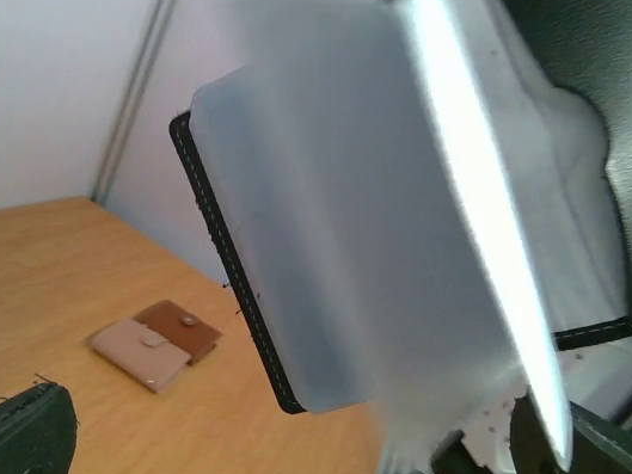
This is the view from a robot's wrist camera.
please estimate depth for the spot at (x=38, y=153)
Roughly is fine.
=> The depth is 74 cm.
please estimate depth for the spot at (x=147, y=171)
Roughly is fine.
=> The depth is 90 cm.
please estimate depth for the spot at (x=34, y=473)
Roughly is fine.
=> The depth is 8 cm.
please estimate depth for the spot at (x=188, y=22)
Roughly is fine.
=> The depth is 81 cm.
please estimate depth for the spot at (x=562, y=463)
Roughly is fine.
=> The depth is 8 cm.
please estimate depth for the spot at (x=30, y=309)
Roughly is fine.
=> The depth is 57 cm.
